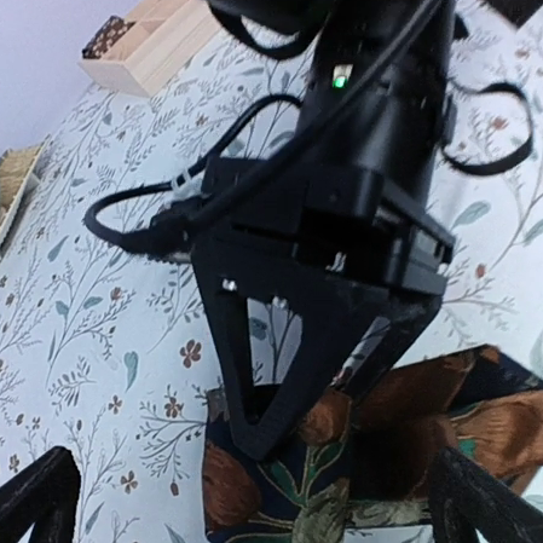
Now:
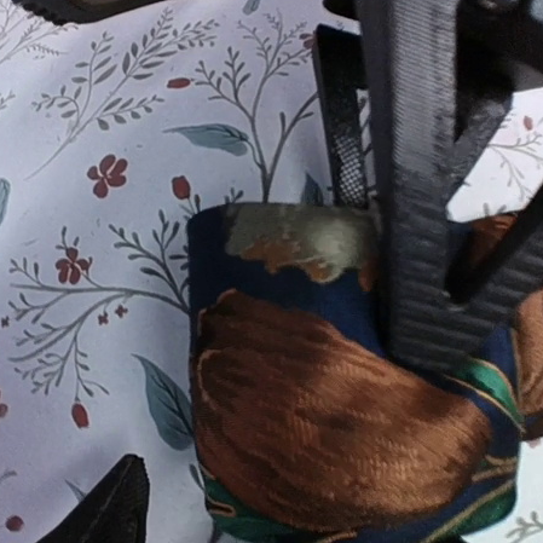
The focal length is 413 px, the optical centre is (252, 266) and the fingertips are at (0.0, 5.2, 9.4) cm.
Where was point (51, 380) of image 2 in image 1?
[161, 469]
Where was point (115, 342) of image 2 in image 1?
[194, 450]
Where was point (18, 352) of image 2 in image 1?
[144, 454]
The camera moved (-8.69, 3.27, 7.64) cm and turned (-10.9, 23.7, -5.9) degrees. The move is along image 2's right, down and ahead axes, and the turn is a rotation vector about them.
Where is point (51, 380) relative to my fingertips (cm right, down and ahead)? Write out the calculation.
Same point in image 1: (161, 469)
Lens distortion: large, but it has little effect on this depth
With the camera's turn undone = (161, 469) rotated by (10.9, -23.7, 5.9) degrees = (-54, 388)
Parallax in x = -54 - 51 = -105 px
Pixels from centre = -54 - 252 = -306 px
Depth = (focal length * move right - pixels from centre * move ahead) / parallax = (413 * (-8.69) - (-306) * 7.64) / (-105) = (-3588.97 - (-2337.84)) / (-105) = -1251.13 / (-105) = 11.9 cm
Right of the camera ~ -6.5 cm
Down from the camera ~ 3.7 cm
From the fingertips = (right, down, depth) - fingertips = (-6.5, 3.7, 11.9) - (0.0, 5.2, 9.4) = (-6.5, -1.5, 2.5) cm
Between the fingers? no
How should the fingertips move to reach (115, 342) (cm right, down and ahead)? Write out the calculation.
Same point in image 1: (194, 450)
Lens distortion: large, but it has little effect on this depth
With the camera's turn undone = (194, 450) rotated by (10.9, -23.7, 5.9) degrees = (-10, 367)
Parallax in x = -10 - 115 = -125 px
Pixels from centre = -10 - 252 = -262 px
Depth = (focal length * move right - pixels from centre * move ahead) / parallax = (413 * (-8.69) - (-262) * 7.64) / (-125) = (-3588.97 - (-2001.68)) / (-125) = -1587.29 / (-125) = 12.7 cm
Right of the camera ~ -4.4 cm
Down from the camera ~ 2.5 cm
From the fingertips = (right, down, depth) - fingertips = (-4.4, 2.5, 12.7) - (0.0, 5.2, 9.4) = (-4.4, -2.7, 3.3) cm
Between the fingers? no
